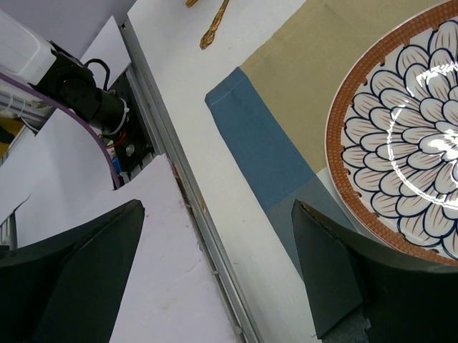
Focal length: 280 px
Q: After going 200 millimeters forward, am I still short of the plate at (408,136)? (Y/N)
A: N.
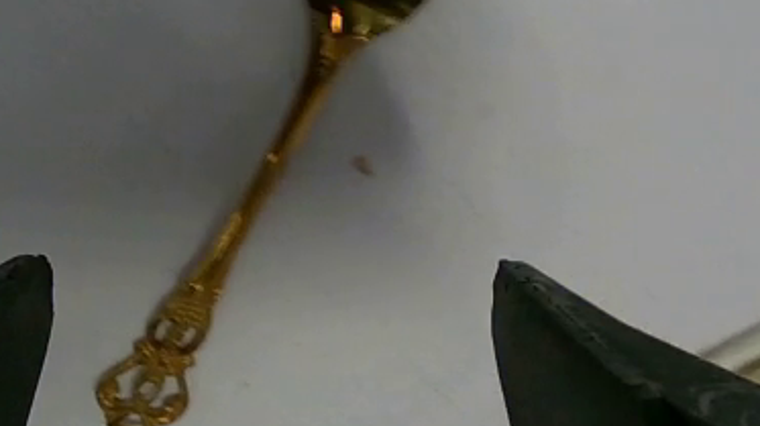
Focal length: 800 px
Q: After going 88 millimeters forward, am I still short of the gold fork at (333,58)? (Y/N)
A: N.
